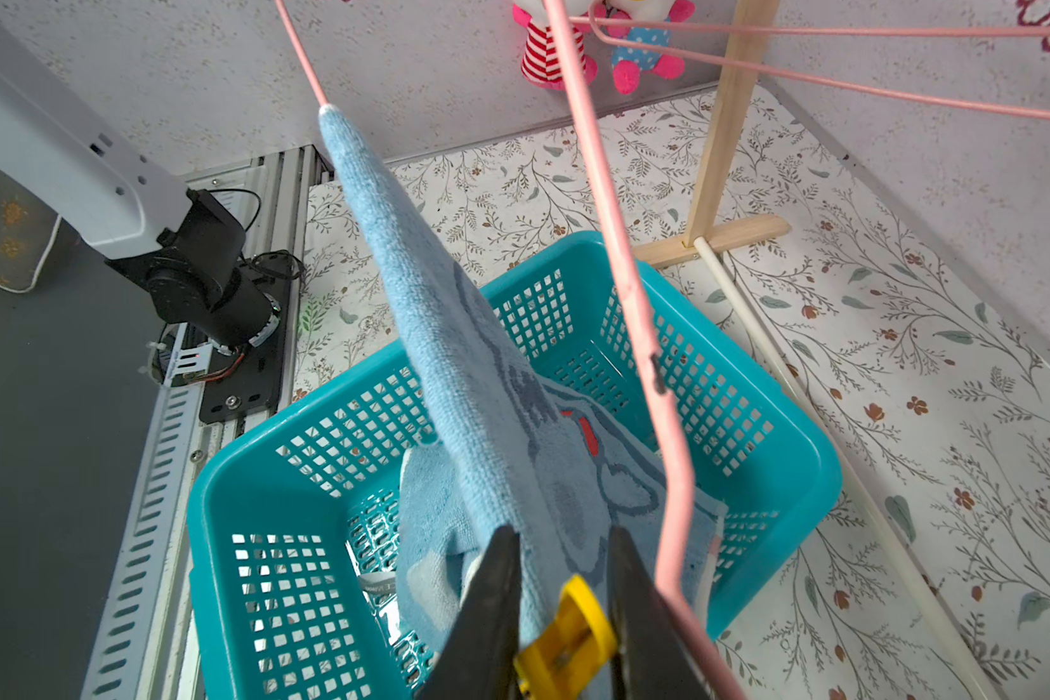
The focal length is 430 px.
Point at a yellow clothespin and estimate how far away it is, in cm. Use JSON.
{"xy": [573, 648], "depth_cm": 7.1}
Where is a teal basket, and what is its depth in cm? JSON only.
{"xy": [294, 500], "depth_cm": 32.3}
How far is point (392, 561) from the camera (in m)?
0.34
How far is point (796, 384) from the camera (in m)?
0.38
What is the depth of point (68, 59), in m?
0.51
